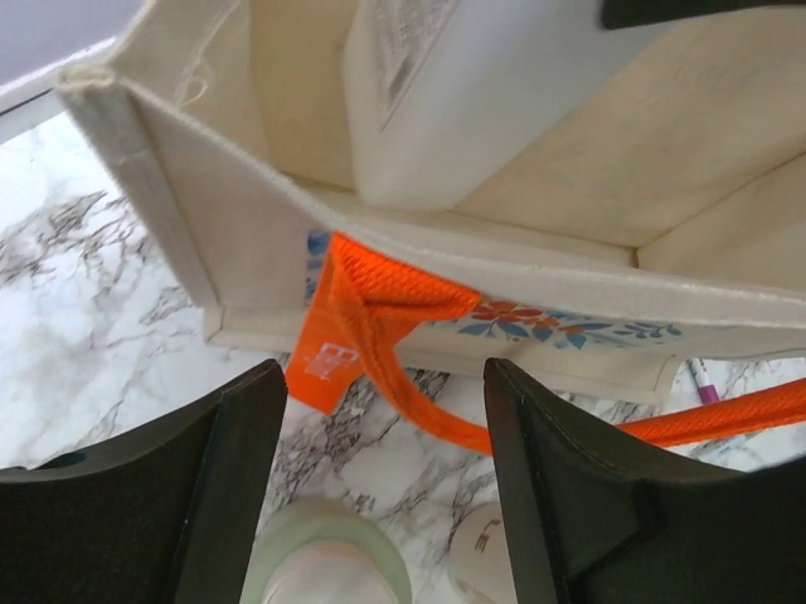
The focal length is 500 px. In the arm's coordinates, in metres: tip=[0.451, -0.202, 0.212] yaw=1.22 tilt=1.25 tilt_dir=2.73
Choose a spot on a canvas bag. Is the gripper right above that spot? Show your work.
Canvas bag: at (634, 246)
Where the gripper would land: (383, 369)
Offset right in the picture ≈ 0.227 m
Offset up in the picture ≈ 0.151 m
Picture right, in the arm's axes = (cos(yaw), sin(yaw)) = (cos(1.22), sin(1.22)) = (0.344, 0.939)
Picture up, in the arm's axes = (-sin(yaw), cos(yaw)) = (-0.939, 0.344)
Move = offset right · picture right + offset up · picture up = 0.227 · (0.344, 0.939) + 0.151 · (-0.939, 0.344) = (-0.064, 0.265) m
New position = tip + move = (0.451, -0.202) + (-0.064, 0.265) = (0.387, 0.063) m
Length of the move = √((-0.064)² + 0.265²) = 0.273 m
Lined up (within 0.02 m)? 0.273 ≥ 0.02, so no
